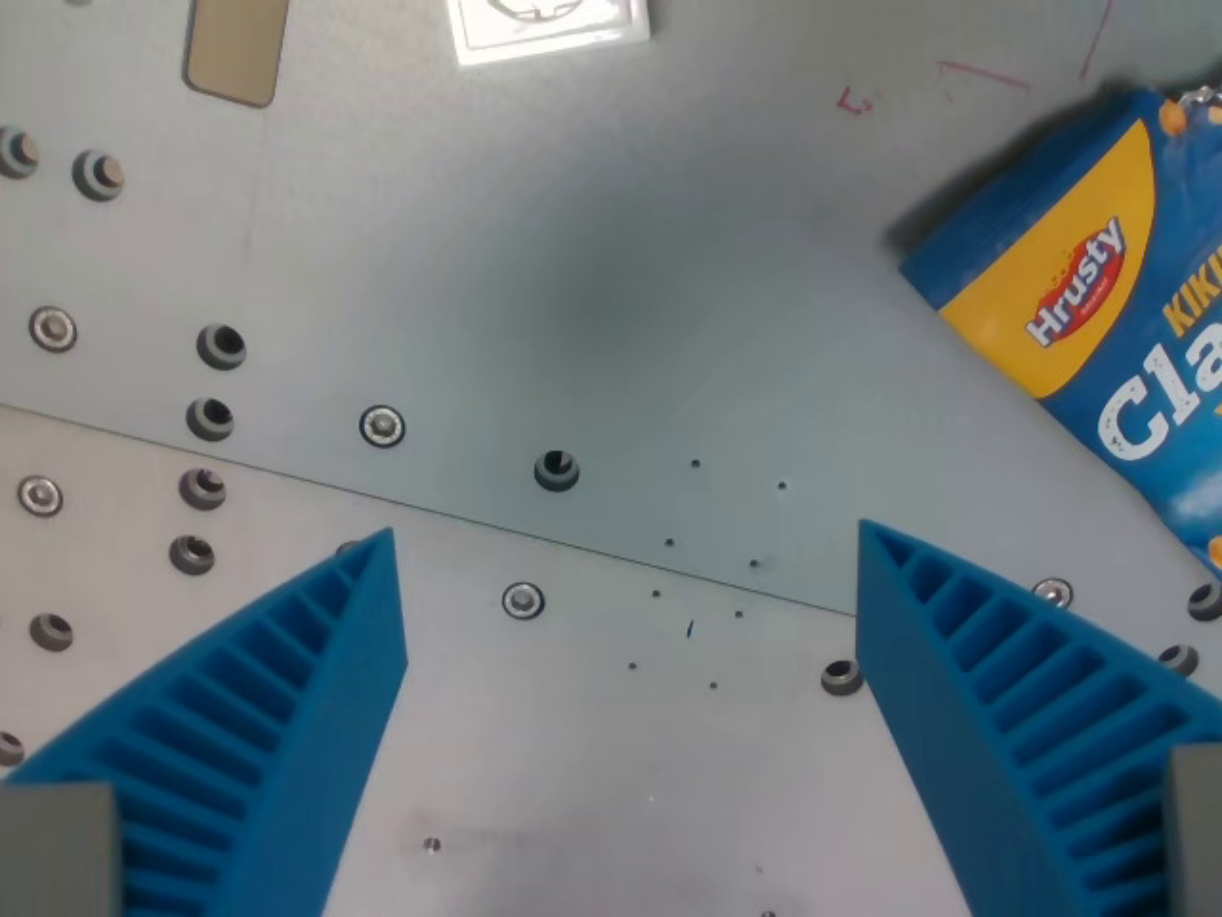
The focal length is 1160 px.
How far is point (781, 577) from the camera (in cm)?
54.0
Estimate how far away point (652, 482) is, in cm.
51.7
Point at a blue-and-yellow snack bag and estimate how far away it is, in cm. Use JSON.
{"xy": [1106, 316], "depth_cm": 45.5}
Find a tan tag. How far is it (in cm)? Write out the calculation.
Position in the image: (233, 46)
Edge pixels: (186, 41), (279, 55)
Apparent size = √((279 - 186)² + (55 - 41)²) = 94 px
Real size ≈ 3.4 cm
Distance from the camera = focal length · real size / apparent size = 1160 · 3.4 / 94 = 42.0 cm
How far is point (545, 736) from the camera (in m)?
0.577
